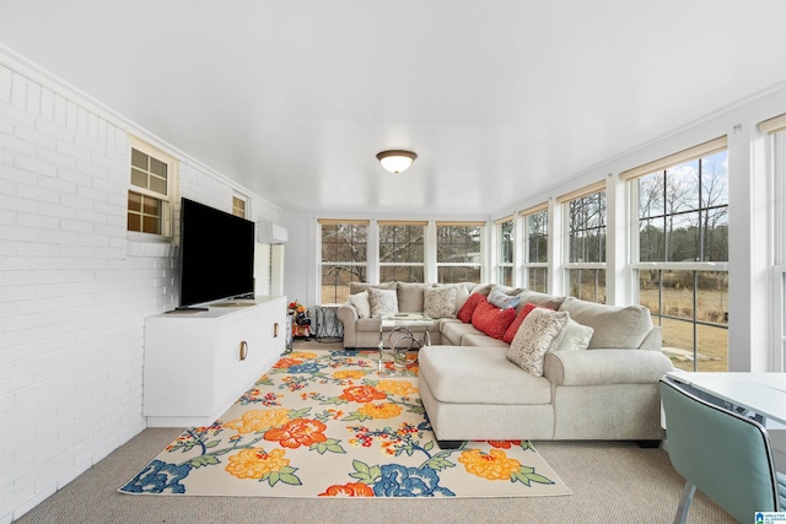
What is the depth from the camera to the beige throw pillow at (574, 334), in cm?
263.1
